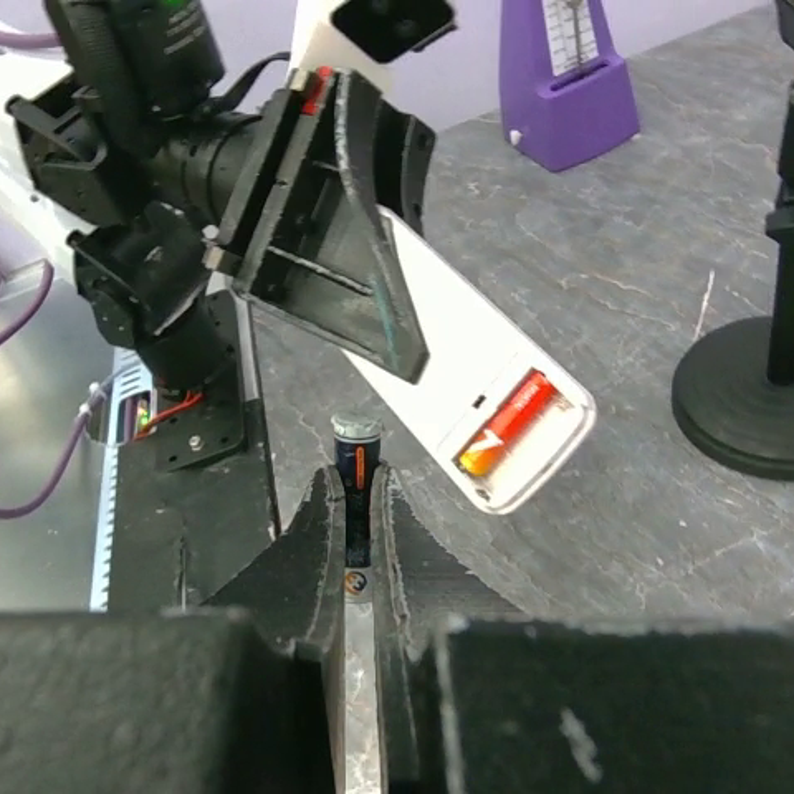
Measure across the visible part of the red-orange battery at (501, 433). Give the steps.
Actual size ≈ 4.2 cm
Endpoints: (468, 472), (547, 381)
Size in the image = √((547 - 468)² + (472 - 381)²) = 121 px
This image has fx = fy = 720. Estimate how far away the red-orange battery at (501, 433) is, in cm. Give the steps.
Depth = focal length × actual size / size in the image = 720 × 4.2 / 121 = 25.0 cm
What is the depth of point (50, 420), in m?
0.600
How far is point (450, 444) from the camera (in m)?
0.253
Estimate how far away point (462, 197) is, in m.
0.650
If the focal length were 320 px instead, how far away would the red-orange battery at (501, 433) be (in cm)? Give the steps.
Depth = focal length × actual size / size in the image = 320 × 4.2 / 121 = 11.1 cm
